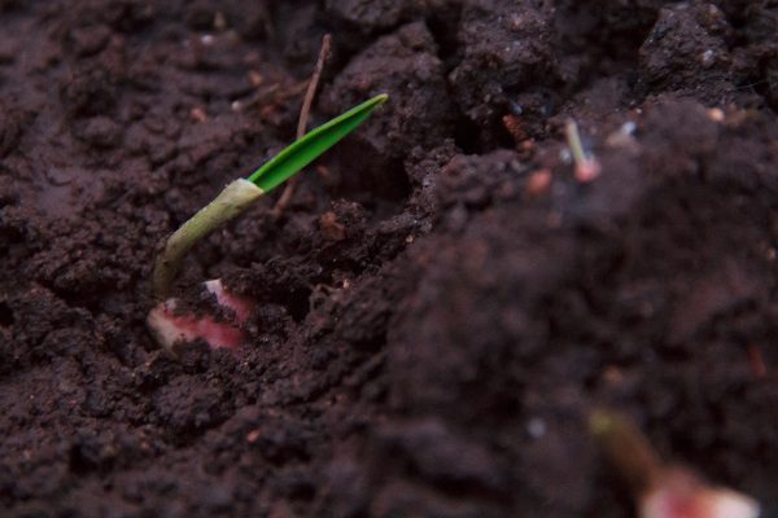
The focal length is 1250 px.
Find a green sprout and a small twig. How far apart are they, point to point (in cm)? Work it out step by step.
Green sprout: pixel (253, 189), depth ~ 20.3 cm
Small twig: pixel (305, 117), depth ~ 22.9 cm
Difference across the image ~ 1.6 cm
Depth difference = 22.9 - 20.3 = 2.6 cm
Straight-line distance = sqrt(difference across the image**2 + depth difference**2) = sqrt(1.6**2 + 2.6**2) = 3.1 cm
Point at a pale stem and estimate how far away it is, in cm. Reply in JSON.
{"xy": [201, 231], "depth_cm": 20.7}
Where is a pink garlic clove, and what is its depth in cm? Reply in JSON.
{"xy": [201, 324], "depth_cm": 20.9}
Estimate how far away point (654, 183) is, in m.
0.169
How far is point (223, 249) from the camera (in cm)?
22.2
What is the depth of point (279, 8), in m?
0.250
